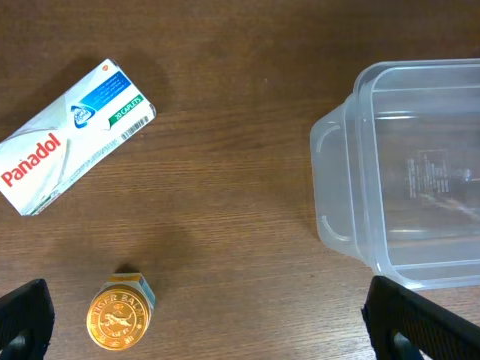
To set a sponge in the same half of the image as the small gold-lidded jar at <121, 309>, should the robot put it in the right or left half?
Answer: Left.
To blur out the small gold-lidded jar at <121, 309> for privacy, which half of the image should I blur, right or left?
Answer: Left.
